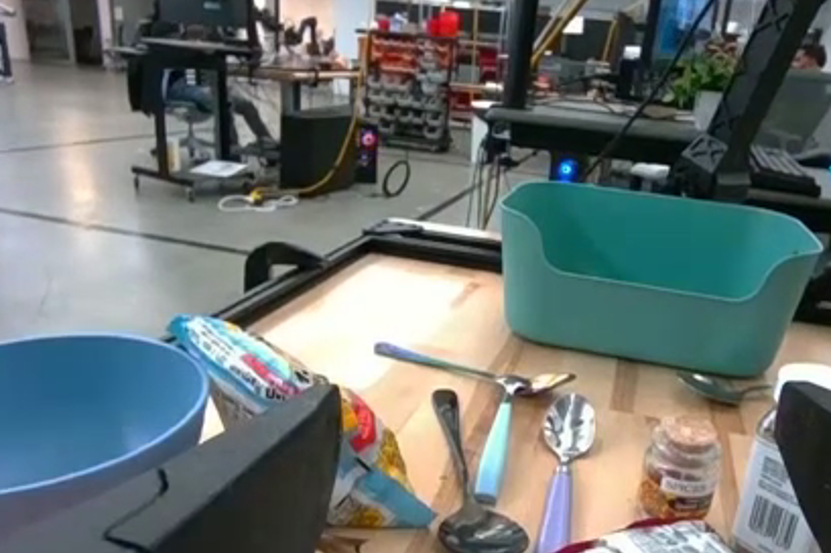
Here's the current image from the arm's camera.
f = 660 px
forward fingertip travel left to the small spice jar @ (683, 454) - 21.3 cm.
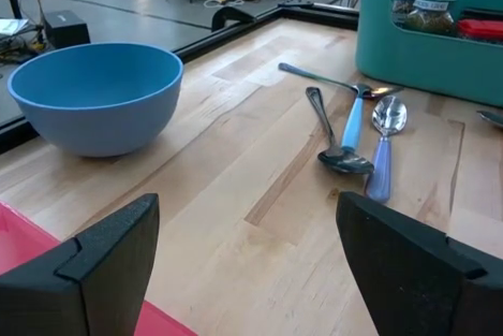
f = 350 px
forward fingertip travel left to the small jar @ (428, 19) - 35.4 cm.
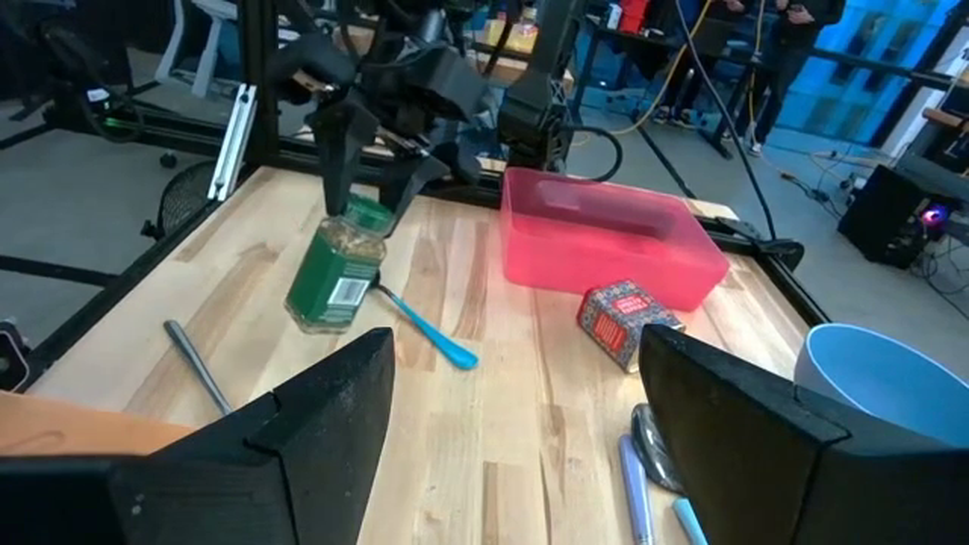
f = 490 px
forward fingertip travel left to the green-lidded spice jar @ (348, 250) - 23.3 cm.
